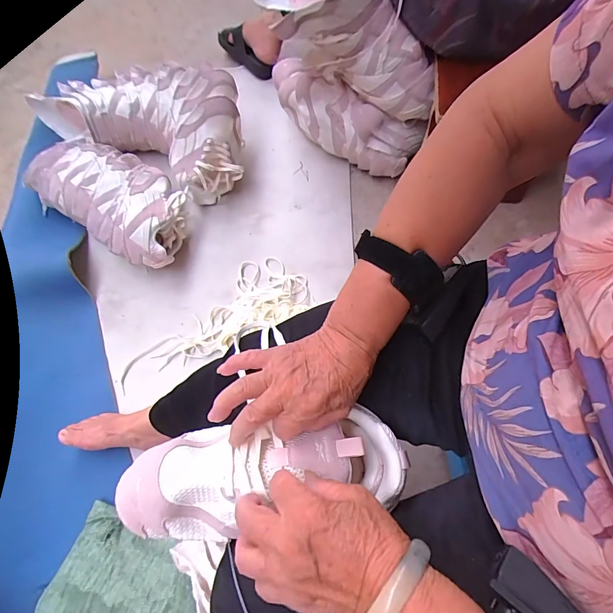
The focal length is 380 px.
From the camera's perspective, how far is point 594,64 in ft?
0.664

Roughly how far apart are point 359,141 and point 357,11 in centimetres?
22.5

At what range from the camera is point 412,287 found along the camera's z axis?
0.302 meters

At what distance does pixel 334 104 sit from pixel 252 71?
0.296 metres

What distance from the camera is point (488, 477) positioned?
11.08 inches

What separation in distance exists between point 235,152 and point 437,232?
63.6 centimetres

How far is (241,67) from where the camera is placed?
3.152 ft

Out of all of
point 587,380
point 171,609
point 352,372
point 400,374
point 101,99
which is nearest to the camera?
point 587,380

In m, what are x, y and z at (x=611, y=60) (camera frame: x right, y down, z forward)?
(0.158, -0.127, 0.196)

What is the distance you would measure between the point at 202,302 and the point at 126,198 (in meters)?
0.246

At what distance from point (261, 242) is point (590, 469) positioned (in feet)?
2.362

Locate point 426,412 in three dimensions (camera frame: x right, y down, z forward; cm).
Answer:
(11.2, 9.9, 35.3)

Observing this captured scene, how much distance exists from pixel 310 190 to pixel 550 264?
0.670 meters

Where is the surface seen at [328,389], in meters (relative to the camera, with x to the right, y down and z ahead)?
(0.017, 0.066, 0.301)

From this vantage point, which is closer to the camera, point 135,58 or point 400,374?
point 400,374

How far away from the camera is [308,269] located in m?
0.805

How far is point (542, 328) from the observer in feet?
0.826

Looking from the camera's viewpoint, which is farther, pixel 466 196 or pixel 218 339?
pixel 218 339

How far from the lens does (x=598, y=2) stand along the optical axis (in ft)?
0.651

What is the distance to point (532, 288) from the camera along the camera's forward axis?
28.5 cm

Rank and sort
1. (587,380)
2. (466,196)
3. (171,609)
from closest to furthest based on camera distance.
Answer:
(587,380) → (466,196) → (171,609)

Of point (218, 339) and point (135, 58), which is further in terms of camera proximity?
point (135, 58)

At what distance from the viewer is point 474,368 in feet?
1.003
